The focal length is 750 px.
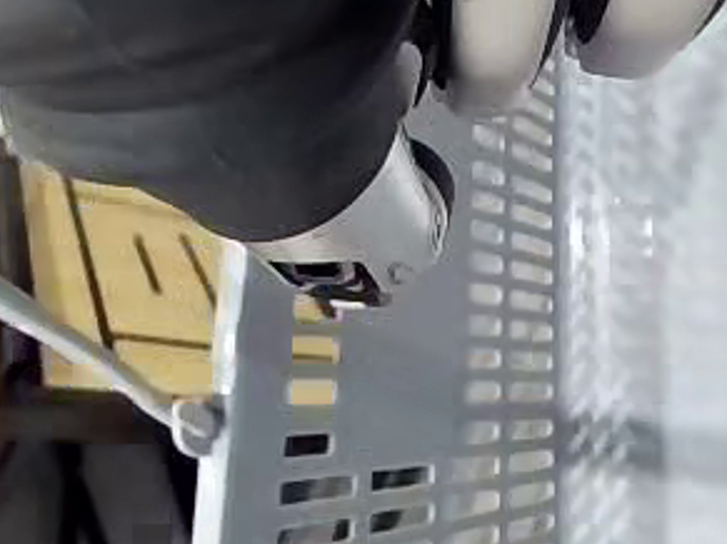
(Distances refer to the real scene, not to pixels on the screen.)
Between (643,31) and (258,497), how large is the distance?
0.17 m

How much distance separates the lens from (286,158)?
77 millimetres

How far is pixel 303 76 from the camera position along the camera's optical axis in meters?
0.07

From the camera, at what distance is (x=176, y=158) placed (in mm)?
75

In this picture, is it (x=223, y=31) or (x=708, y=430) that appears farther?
(x=708, y=430)

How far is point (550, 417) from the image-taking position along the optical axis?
0.34 metres

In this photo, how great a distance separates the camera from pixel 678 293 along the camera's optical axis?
1.042ft

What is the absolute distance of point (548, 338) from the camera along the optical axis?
33.8cm

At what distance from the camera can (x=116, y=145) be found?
74 millimetres

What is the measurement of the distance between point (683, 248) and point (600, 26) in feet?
0.80

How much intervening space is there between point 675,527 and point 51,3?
323 mm

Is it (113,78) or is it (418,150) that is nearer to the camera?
(113,78)

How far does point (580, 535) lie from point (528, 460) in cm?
4.2

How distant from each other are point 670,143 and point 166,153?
0.29 metres

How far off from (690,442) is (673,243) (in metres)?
0.08

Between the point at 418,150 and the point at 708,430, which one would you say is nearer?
the point at 418,150

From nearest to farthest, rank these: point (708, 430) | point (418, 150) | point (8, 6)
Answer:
point (8, 6)
point (418, 150)
point (708, 430)

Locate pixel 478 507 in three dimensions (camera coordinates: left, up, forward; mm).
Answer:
(-44, -89, 299)

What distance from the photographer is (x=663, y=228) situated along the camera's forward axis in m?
0.32

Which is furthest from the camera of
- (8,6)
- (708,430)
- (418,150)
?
(708,430)

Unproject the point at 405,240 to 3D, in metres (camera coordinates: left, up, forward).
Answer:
(-0.006, 0.005, 0.115)

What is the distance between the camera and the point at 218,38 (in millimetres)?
59

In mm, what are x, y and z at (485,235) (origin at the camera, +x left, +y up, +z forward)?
(-49, 15, 304)
